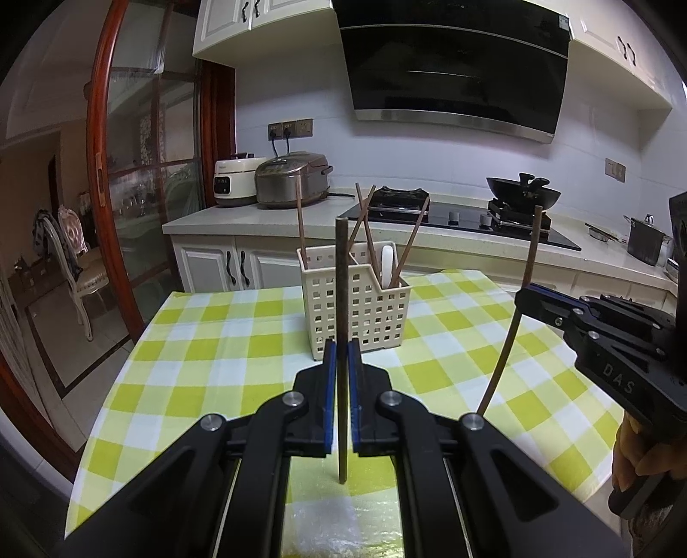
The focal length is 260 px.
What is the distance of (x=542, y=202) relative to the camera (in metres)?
0.68

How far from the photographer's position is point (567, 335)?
0.11 m

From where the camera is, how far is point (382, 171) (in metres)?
1.17

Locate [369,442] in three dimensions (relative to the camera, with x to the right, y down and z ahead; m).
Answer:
(0.007, 0.042, 0.060)

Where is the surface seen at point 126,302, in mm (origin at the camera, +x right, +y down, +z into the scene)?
(-952, 89, 876)

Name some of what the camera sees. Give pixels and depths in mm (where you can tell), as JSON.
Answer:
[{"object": "cream perforated utensil basket", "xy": [377, 317], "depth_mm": 370}, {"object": "yellow-green checked cloth", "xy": [215, 356], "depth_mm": 381}, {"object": "wok", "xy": [521, 192], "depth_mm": 692}, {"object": "steel pot", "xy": [644, 244]}, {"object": "white spoon", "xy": [388, 264], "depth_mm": 398}, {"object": "dark chopstick", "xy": [340, 292]}]

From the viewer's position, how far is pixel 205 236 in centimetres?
90.4

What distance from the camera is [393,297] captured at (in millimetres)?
362

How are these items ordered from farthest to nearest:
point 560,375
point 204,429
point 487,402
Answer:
point 560,375 > point 487,402 > point 204,429

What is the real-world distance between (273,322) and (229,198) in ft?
2.80

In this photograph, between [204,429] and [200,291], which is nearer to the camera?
[204,429]

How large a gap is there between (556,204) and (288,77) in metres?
1.52

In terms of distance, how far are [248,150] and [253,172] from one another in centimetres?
36.7

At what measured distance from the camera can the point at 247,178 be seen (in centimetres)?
106.0

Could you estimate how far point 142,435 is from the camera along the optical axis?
0.742 ft

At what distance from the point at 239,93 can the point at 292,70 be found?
35.5 cm

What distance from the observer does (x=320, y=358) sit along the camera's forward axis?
0.38 metres

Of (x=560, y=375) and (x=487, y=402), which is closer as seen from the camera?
(x=487, y=402)
